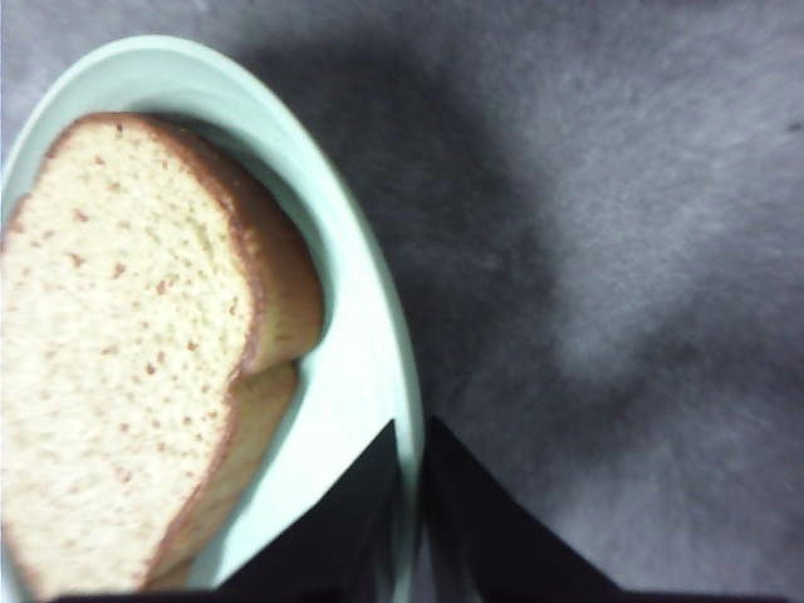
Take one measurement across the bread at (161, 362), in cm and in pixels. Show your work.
True size ≈ 12.3 cm
Opposite edges: (161, 121), (161, 575)
Apparent size = 575 − 121 = 454 px
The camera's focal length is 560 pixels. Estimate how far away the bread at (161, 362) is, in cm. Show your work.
Depth = focal length × true size / apparent size = 560 × 12.3 / 454 = 15.2 cm
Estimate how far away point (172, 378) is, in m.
0.15
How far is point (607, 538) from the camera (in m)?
0.12
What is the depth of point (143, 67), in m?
0.15
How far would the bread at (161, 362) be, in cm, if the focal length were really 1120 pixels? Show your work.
Depth = focal length × true size / apparent size = 1120 × 12.3 / 454 = 30.3 cm
